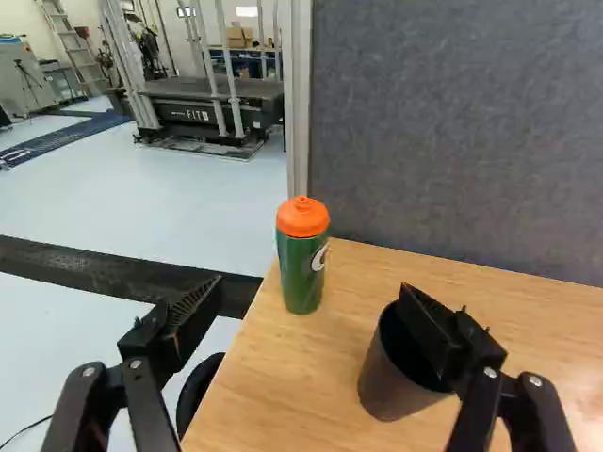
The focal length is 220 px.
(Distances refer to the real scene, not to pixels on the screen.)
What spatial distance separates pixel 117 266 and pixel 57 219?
2.970 ft

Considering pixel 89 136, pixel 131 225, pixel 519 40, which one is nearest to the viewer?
pixel 519 40

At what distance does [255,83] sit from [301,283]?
10.403ft

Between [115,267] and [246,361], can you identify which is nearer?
[246,361]

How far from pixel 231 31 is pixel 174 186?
3775 mm

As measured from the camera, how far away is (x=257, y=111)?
7.259 ft

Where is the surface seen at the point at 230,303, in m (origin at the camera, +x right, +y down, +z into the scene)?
(-0.419, 0.361, 1.187)

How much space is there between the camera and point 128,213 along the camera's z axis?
5.869ft

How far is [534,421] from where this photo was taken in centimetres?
8.3

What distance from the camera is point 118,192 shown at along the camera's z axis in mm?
2018

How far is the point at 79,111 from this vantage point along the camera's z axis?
4068 millimetres

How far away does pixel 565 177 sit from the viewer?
37.4 centimetres

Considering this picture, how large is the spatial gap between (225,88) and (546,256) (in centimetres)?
281.8

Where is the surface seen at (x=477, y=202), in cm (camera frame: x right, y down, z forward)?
(33.3, -6.5, 44.1)

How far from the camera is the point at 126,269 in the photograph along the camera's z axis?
4.440ft

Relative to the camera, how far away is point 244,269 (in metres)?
1.378

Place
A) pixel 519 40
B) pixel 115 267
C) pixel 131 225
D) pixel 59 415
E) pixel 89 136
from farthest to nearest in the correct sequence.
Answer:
1. pixel 89 136
2. pixel 131 225
3. pixel 115 267
4. pixel 519 40
5. pixel 59 415

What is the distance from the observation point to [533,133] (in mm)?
349

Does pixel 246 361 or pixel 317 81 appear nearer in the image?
pixel 246 361

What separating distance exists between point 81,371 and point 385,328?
24.7 centimetres

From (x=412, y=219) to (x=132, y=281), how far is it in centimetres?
151.6

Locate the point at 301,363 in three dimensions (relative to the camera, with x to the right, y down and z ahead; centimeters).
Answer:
(-1.3, 19.8, 34.7)

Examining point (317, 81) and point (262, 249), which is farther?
point (262, 249)
